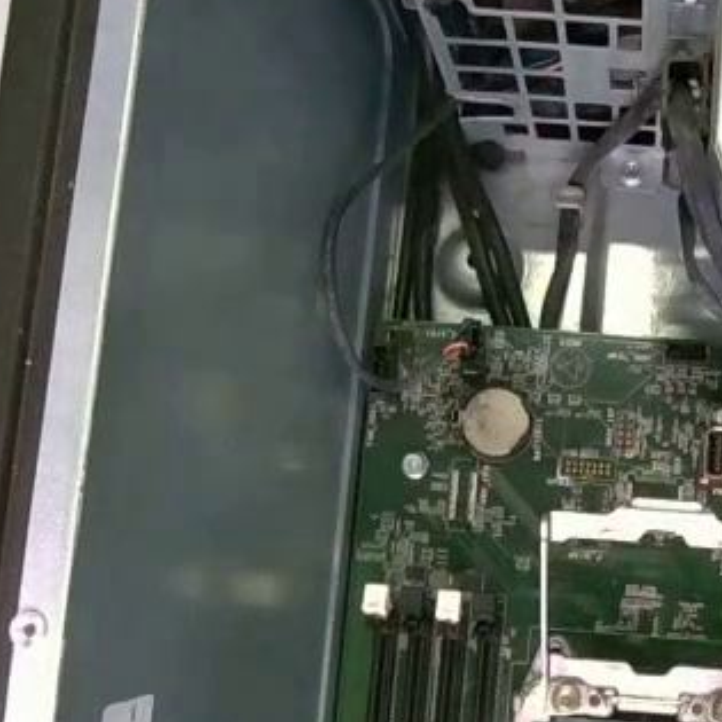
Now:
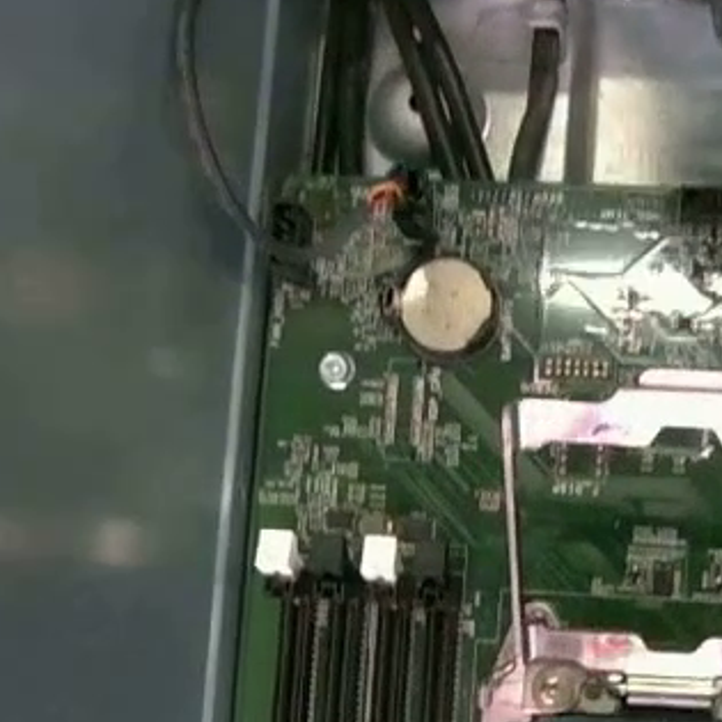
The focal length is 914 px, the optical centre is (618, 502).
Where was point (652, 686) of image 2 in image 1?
[635, 698]
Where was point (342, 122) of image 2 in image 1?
[417, 272]
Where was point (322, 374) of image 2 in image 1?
[404, 468]
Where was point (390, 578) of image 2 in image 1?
[455, 619]
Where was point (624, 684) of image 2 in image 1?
[616, 696]
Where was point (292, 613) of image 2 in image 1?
[381, 640]
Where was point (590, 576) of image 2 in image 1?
[594, 619]
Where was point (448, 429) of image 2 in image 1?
[494, 510]
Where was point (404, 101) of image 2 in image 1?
[463, 257]
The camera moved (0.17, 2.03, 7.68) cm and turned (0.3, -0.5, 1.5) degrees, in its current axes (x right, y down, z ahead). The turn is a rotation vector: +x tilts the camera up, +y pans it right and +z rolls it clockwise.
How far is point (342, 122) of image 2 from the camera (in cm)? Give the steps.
In image 1: (417, 272)
Lens distortion: small
Without the rotation = (417, 272) rotated by (-0.3, 0.5, -1.5) degrees = (420, 283)
Disparity in y = 283 - 122 = 161 px
Pixels from centre = 283 - 502 = -219 px
Depth = (focal length * move down - pixels from centre * move ahead) / disparity = (914 * 2.03 - (-219) * 7.68) / 161 = (1855.42 - (-1681.92)) / 161 = 3537.34 / 161 = 22.0 cm
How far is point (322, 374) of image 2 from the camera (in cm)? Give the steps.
In image 1: (404, 468)
Lens distortion: small
Without the rotation = (404, 468) rotated by (-0.3, 0.5, -1.5) degrees = (412, 478)
Disparity in y = 478 - 374 = 104 px
Pixels from centre = 478 - 502 = -24 px
Depth = (focal length * move down - pixels from centre * move ahead) / disparity = (914 * 2.03 - (-24) * 7.68) / 104 = (1855.42 - (-184.32)) / 104 = 2039.74 / 104 = 19.6 cm
